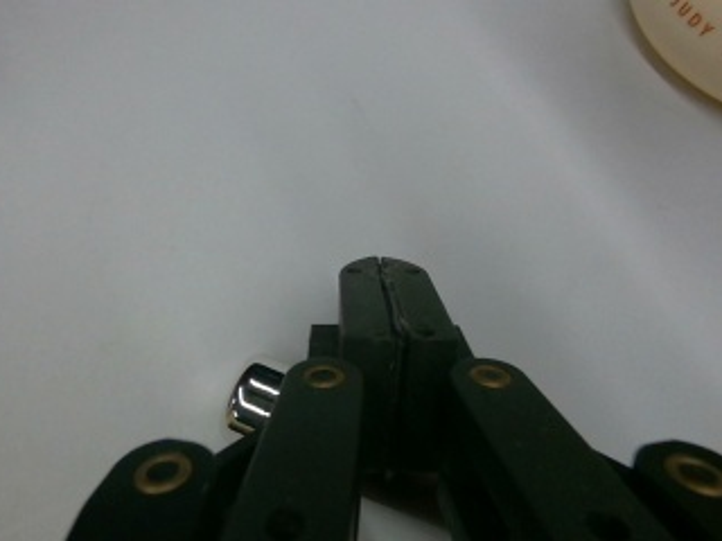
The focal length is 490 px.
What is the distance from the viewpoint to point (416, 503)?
0.087 meters

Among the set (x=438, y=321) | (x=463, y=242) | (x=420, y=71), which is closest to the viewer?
(x=438, y=321)

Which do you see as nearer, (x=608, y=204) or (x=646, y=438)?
(x=646, y=438)

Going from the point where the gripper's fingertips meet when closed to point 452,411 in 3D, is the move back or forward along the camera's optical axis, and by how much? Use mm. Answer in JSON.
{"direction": "back", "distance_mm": 41}

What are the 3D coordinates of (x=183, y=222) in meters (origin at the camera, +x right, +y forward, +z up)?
(-0.047, 0.128, 0.013)

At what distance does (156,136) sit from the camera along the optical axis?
13.8cm

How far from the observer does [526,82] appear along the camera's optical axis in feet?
0.502

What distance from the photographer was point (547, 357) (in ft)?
0.397

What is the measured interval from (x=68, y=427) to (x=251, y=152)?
8.3 cm

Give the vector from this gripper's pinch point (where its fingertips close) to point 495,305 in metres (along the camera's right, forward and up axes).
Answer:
(0.030, 0.013, -0.002)

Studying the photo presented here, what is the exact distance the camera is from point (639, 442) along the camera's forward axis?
115 millimetres

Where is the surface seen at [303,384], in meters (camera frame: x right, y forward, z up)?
(-0.008, 0.069, -0.016)

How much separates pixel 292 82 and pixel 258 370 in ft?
0.287

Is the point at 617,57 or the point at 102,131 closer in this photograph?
the point at 102,131

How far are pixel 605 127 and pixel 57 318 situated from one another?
0.525 feet

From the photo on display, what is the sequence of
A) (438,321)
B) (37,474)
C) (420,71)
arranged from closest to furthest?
(438,321), (37,474), (420,71)

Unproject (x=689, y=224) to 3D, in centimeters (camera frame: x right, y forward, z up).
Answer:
(8.9, 13.7, 1.3)

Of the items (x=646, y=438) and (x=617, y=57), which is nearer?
(x=646, y=438)

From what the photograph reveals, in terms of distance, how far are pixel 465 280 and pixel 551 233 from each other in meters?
0.028

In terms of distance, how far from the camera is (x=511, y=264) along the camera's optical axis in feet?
0.425

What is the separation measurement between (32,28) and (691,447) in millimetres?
197

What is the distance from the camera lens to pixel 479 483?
6.5cm

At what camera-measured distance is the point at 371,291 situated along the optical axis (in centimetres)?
9.0

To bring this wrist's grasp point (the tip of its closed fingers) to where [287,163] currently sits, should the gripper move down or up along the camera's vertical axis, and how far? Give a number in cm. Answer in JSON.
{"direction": "up", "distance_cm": 3.6}

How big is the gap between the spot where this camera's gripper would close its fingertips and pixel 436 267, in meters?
0.023

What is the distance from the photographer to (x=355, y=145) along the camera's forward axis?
141mm

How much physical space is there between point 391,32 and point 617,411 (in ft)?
0.417
